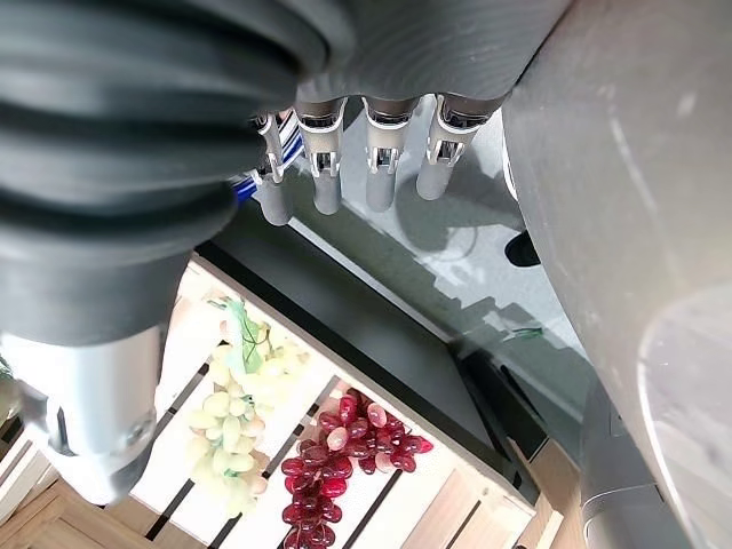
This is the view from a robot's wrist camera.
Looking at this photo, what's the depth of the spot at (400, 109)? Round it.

Around 0.14 metres.

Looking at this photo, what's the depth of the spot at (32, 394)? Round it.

Around 0.07 metres.

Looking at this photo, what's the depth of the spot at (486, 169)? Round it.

Around 0.71 metres.

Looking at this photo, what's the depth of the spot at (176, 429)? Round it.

Around 0.50 metres.

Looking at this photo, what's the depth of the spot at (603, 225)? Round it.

Around 0.08 metres.

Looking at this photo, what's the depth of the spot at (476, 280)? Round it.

Around 0.84 metres.

